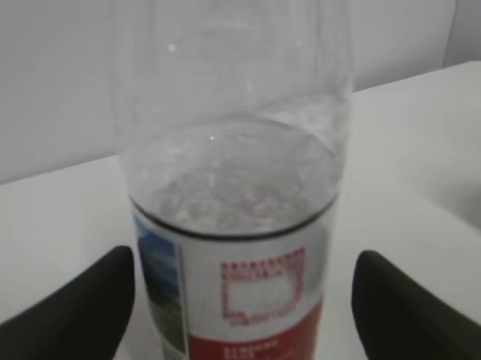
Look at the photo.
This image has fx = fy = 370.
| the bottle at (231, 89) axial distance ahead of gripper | 0.34 m. |
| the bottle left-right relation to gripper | Left. |
